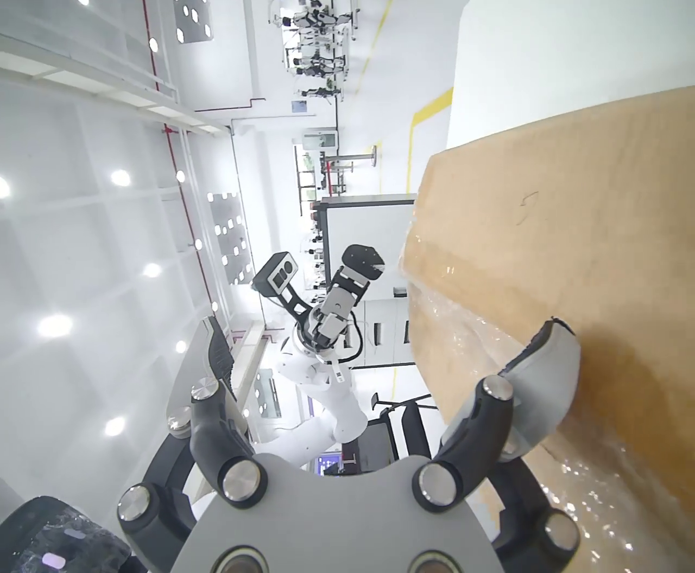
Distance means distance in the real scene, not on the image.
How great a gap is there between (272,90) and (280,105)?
253 millimetres

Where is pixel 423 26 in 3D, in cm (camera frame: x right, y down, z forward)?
(66.0, -215.5, 195.9)

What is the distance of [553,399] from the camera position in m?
0.071

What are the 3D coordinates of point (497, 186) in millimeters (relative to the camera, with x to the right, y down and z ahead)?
(92, -62, 152)

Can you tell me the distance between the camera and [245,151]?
468.6cm

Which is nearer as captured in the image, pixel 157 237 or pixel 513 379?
pixel 513 379

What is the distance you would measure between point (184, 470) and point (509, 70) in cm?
56.1

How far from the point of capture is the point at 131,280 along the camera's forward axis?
11.756ft

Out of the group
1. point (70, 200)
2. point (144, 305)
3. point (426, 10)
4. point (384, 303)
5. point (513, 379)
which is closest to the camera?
point (513, 379)

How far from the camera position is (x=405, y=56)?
235.1 centimetres

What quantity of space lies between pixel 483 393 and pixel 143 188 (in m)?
4.994

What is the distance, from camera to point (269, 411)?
18.665 feet

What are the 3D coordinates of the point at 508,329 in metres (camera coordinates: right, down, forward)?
(0.091, 0.021, 0.144)

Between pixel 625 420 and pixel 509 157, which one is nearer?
pixel 625 420

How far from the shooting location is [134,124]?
362.5 cm

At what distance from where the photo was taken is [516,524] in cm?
7.0

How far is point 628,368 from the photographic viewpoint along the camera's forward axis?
8.6cm

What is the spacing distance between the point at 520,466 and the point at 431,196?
0.211 m

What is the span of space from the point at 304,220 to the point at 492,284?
5.255 m

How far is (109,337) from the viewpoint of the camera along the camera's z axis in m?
3.264

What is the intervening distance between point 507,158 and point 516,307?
8.4cm

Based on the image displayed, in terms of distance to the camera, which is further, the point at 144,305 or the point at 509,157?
the point at 144,305

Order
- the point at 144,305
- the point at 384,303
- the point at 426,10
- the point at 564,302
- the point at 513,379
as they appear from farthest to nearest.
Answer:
the point at 144,305 → the point at 426,10 → the point at 384,303 → the point at 564,302 → the point at 513,379
